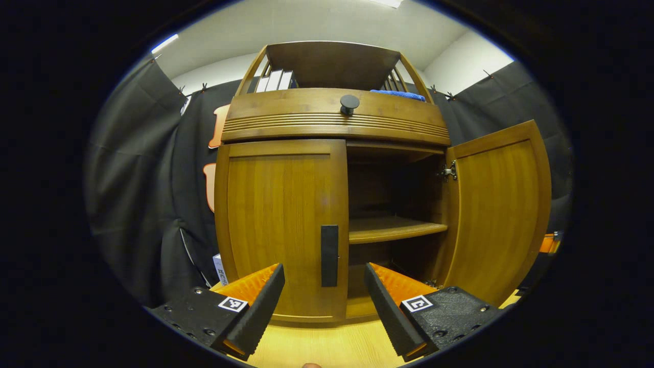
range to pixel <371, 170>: 0.628 m
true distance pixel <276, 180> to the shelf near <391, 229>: 0.286 m
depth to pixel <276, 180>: 0.294 m
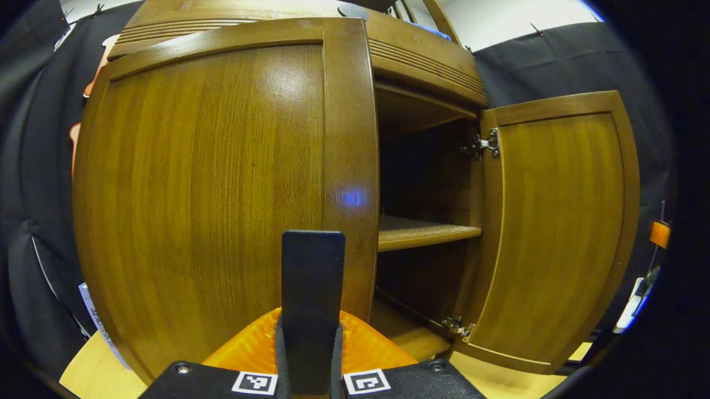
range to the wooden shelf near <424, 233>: 0.326 m
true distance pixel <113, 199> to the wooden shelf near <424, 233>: 0.355 m
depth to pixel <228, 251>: 0.149 m
